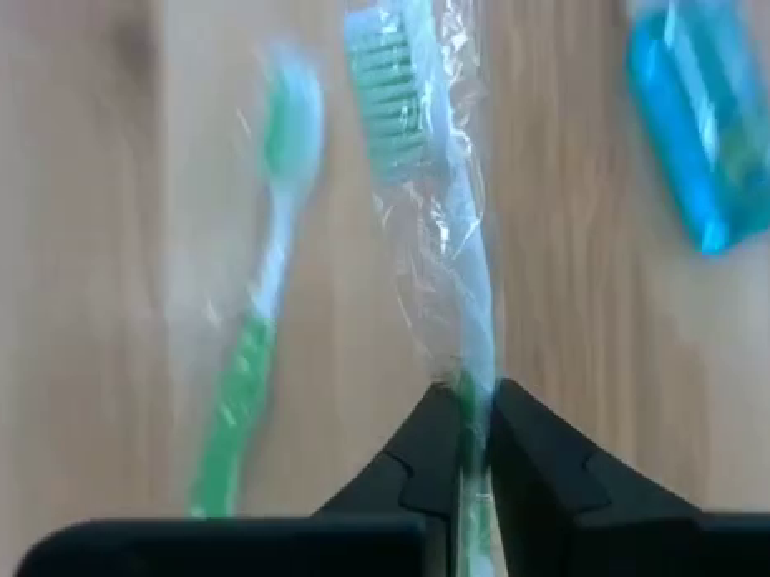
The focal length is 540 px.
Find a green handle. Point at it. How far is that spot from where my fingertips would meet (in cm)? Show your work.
Where the fingertips would meet: pixel (476, 397), depth ≈ 11.0 cm
Green handle: pixel (244, 378), depth ≈ 14.2 cm
Forward = object depth - fingertip depth = 14.2 - 11.0 = 3.2 cm
Right of the fingertips ≈ -5.8 cm
Down from the fingertips ≈ 0.1 cm
Total distance = √(forward² + right² + down²) = √(3.2² + (-5.8)² + 0.1²) = 6.6 cm
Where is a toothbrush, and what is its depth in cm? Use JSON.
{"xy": [292, 150], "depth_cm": 14.6}
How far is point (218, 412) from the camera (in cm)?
14.0
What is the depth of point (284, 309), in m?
0.144
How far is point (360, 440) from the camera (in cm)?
14.5
